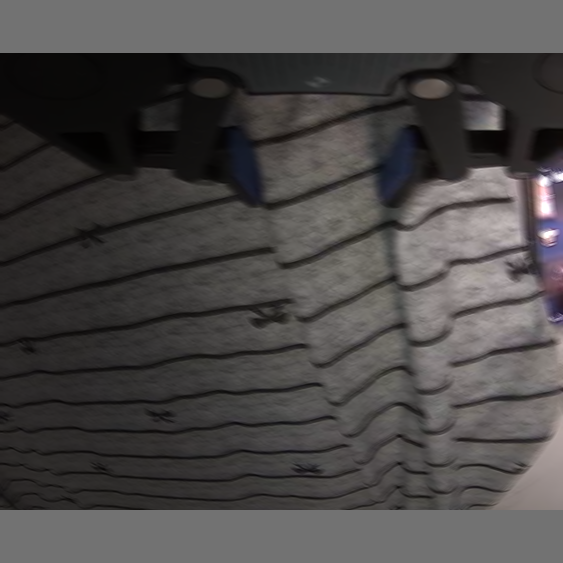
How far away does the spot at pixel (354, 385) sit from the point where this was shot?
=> 0.204 m
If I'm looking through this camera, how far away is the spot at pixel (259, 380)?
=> 0.212 m
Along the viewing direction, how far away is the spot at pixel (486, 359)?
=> 0.179 m
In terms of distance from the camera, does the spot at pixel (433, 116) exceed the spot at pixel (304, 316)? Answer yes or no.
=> no
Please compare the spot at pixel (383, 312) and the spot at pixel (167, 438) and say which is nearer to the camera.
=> the spot at pixel (383, 312)
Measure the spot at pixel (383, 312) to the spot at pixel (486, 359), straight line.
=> 0.064 m
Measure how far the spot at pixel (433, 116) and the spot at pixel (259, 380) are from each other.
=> 0.176 m
